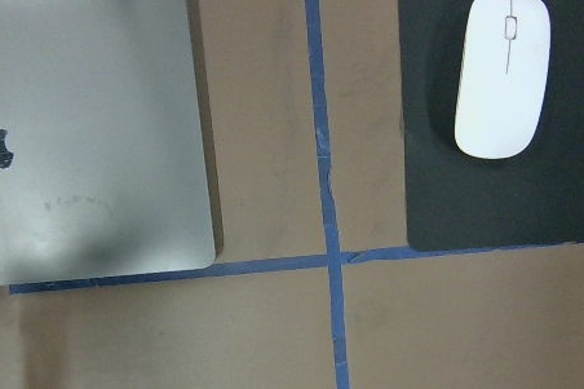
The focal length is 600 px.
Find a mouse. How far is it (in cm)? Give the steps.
Location: (505, 63)
Edge pixels: (461, 69), (546, 80)
Span in pixels = sqrt((546 - 461)^2 + (80 - 69)^2) = 86 px
Actual span: about 5.8 cm
Depth = focal length * actual span / span in pixels = 600 * 5.8 / 86 = 40.5 cm
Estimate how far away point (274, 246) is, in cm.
44.9
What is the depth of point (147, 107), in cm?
42.5
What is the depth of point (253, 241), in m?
0.448
